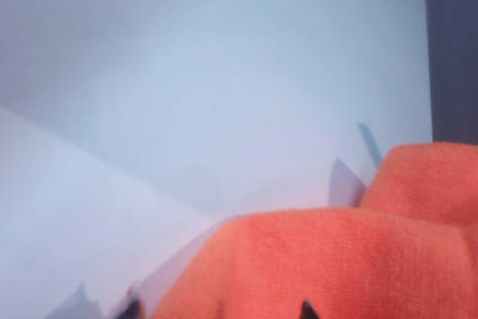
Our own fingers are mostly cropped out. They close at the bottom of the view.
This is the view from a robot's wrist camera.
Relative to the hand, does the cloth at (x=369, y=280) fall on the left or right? right
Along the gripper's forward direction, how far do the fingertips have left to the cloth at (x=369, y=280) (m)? around 0.048 metres
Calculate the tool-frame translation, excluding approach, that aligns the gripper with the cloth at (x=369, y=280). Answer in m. right by 0.050 metres, then down by 0.037 metres
